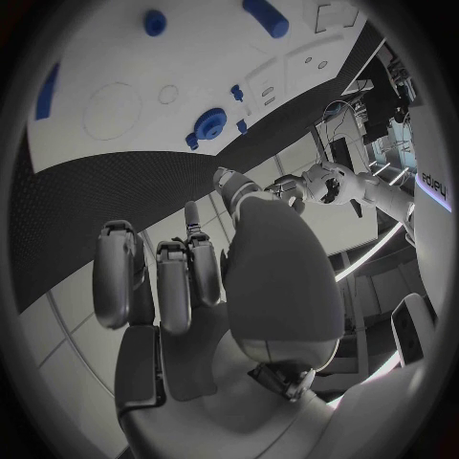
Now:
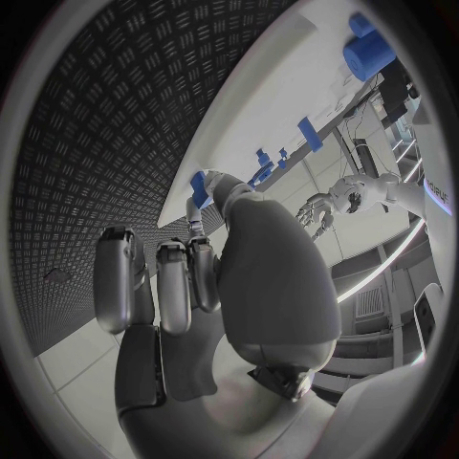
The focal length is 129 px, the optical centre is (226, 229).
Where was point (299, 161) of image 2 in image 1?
[272, 156]
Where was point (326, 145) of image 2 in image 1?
[301, 146]
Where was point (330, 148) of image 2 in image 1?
[305, 150]
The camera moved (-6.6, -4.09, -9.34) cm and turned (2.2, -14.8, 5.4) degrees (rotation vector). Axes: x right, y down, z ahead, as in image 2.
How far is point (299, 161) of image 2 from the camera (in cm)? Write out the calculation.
In image 1: (272, 156)
Lens distortion: too large to triangulate
Depth by eye ~ 127.4 cm
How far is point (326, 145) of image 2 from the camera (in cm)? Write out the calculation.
In image 1: (301, 146)
Lens distortion: too large to triangulate
Depth by eye ~ 102.4 cm
